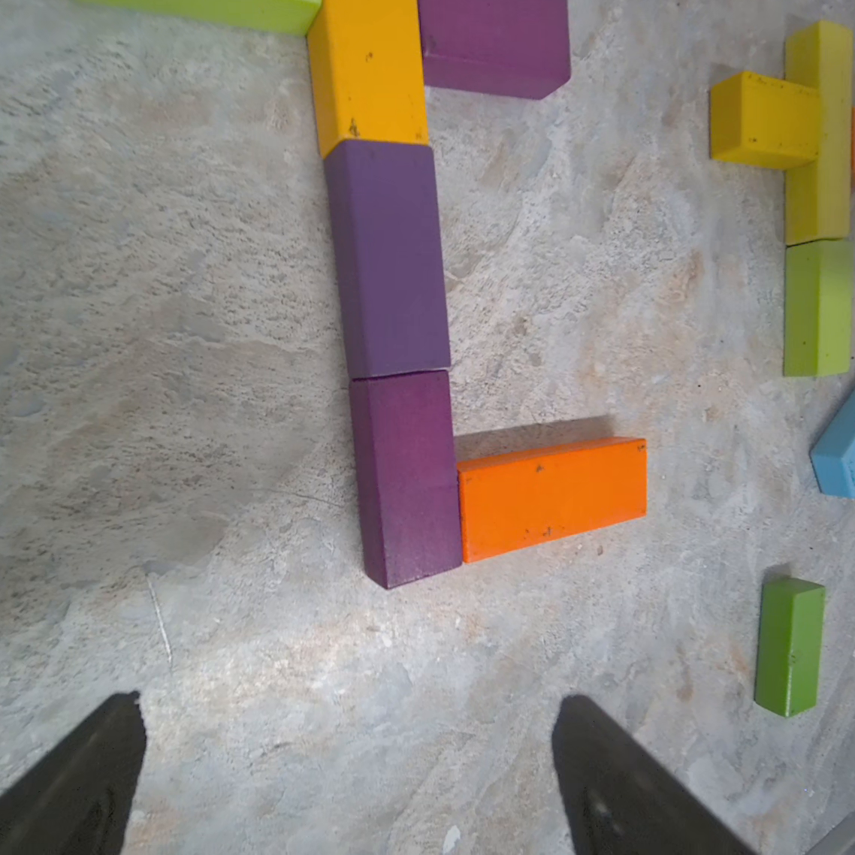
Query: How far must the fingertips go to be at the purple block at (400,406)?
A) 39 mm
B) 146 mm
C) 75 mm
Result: C
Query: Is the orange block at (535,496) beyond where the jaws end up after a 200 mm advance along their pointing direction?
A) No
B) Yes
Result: A
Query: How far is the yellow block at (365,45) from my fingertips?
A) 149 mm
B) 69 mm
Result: A
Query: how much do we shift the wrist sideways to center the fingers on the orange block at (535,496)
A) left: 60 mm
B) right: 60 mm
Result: B
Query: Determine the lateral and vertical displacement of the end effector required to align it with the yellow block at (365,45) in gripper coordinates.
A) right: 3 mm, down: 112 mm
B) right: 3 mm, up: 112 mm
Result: B
